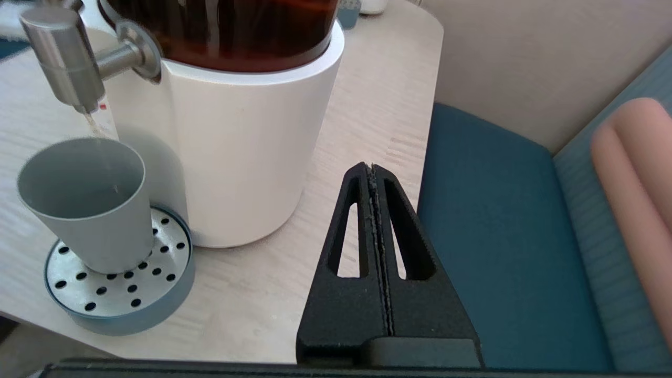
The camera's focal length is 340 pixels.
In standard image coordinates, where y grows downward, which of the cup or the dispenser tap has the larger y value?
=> the cup
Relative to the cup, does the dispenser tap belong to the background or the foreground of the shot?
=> the foreground
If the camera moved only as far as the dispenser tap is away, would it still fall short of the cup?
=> yes
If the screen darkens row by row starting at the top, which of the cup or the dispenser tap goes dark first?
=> the dispenser tap
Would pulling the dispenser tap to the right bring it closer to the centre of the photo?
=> yes
